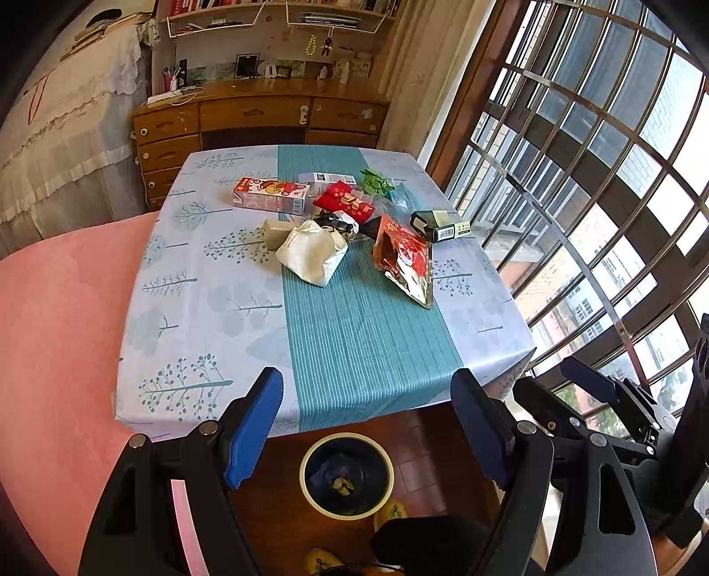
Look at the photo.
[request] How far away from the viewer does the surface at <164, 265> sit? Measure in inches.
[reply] 13.7 inches
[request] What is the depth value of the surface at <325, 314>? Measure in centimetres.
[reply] 36.9 centimetres
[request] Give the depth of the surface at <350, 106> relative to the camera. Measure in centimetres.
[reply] 96.5 centimetres
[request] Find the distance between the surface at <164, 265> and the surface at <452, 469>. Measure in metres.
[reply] 1.105 metres
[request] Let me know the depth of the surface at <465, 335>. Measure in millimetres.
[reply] 402 millimetres
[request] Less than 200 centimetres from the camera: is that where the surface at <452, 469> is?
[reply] yes
